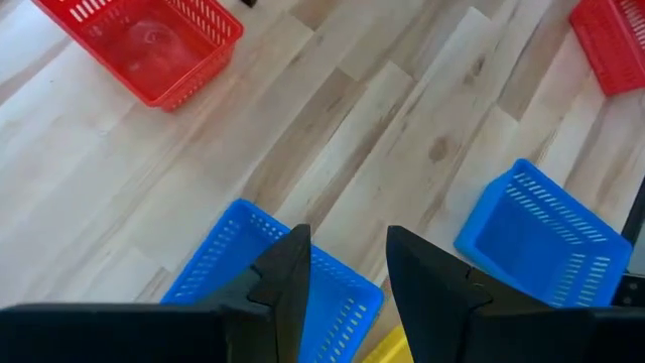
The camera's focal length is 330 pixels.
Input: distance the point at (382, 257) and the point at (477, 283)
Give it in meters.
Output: 0.288
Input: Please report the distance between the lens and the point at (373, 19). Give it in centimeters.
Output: 39.6
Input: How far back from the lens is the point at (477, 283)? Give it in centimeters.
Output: 6.6
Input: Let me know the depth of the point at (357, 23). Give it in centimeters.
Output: 39.0
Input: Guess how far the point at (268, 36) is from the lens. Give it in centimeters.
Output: 36.6
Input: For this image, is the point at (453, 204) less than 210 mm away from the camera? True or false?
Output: False
